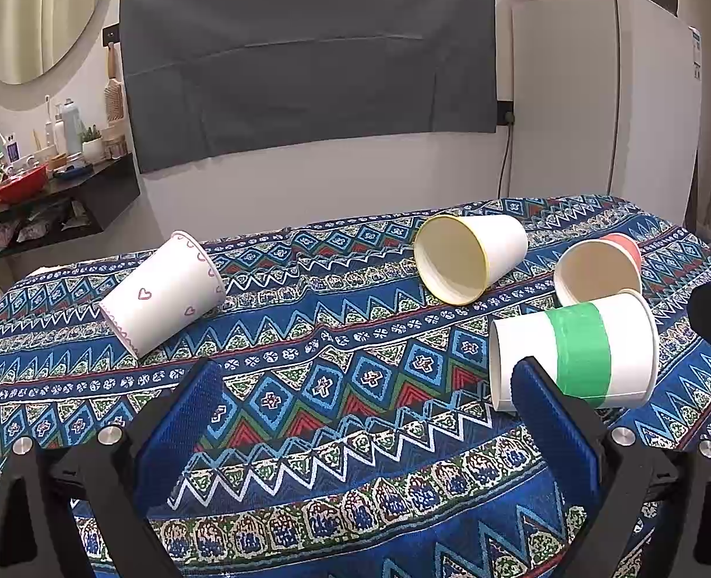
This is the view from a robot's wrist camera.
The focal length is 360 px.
(1) Identify the one closer to the camera: the point at 253,254 or the point at 565,128. Tell me briefly.
Solution: the point at 253,254
(2) How far does the point at 533,270 lie from the point of view of this shot, in inches? Tell me briefly.
Solution: Estimated at 12.6in.
(3) Distance of the point at 265,483 from the lens, in inches? Tell me briefly.
Solution: The point at 265,483 sits about 6.3in away.
(4) What is the distance between the camera and the point at 506,157, in inches? Tell me briefly.
Solution: Roughly 43.7in.
(5) What's the length of the vector from the point at 565,128 to the point at 362,316, in inches? Tell me briefly.
Solution: Straight line: 36.7in.
(6) Please estimate how far the point at 506,157 lies from the point at 253,254. I need it in inches. Tell me briefly.
Solution: Just about 41.5in.
